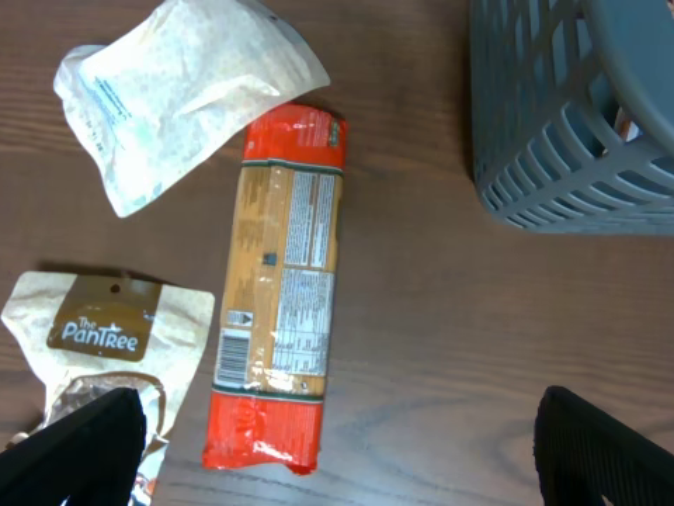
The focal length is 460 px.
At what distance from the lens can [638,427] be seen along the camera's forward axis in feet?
1.219

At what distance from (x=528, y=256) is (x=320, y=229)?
17.8 cm

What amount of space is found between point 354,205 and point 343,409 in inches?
6.66

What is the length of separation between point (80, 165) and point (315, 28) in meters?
0.242

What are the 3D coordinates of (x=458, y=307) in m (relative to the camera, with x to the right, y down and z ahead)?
(0.101, 0.045, 0.383)

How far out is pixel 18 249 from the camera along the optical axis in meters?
0.385

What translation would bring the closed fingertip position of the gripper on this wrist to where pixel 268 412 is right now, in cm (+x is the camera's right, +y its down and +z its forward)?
(-4.8, 8.6, 24.6)

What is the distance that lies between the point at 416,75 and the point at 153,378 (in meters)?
0.340

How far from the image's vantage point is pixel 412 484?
1.196ft

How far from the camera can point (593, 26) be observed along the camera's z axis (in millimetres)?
123

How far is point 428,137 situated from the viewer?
0.401 metres

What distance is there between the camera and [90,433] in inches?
3.06

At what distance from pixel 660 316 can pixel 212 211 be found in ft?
1.270

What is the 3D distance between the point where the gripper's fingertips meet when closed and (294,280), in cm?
26.2

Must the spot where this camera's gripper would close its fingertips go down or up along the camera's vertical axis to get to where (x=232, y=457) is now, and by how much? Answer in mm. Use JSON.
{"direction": "down", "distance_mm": 121}

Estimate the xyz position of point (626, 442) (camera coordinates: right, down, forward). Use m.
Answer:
(0.043, 0.028, 0.068)

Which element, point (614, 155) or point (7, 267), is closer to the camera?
point (614, 155)

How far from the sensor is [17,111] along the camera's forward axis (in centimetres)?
40.1

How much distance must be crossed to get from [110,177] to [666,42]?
38.2 cm

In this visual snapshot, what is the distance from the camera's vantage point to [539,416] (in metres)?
0.094

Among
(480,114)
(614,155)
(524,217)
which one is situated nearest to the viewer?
(614,155)

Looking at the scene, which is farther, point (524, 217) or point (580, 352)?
point (580, 352)

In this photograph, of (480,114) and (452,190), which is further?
(452,190)

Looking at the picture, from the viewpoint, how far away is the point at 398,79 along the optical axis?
407mm

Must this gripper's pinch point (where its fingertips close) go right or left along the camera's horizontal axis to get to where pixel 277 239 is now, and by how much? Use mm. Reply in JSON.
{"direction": "left", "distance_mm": 44}

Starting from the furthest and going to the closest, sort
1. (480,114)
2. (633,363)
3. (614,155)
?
(633,363) > (480,114) > (614,155)

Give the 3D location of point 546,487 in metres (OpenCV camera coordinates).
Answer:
(0.042, 0.047, 0.092)
